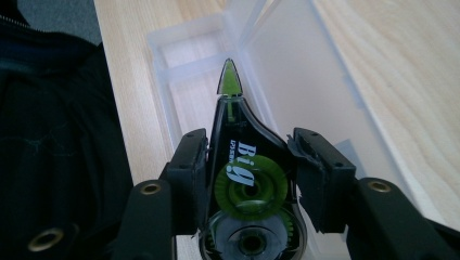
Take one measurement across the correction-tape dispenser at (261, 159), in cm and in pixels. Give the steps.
Actual span ~ 3.3 cm
Edge pixels: (209, 158), (294, 161)
Span in the image = sqrt((294 - 209)**2 + (161 - 158)**2) = 85 px
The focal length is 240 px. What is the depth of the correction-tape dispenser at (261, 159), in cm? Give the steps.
Depth = focal length * actual span / span in the image = 240 * 3.3 / 85 = 9.3 cm
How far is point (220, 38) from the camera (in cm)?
22.6
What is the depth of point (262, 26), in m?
0.227
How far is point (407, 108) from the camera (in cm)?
19.8
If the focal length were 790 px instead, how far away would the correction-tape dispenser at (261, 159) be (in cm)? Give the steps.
Depth = focal length * actual span / span in the image = 790 * 3.3 / 85 = 30.7 cm
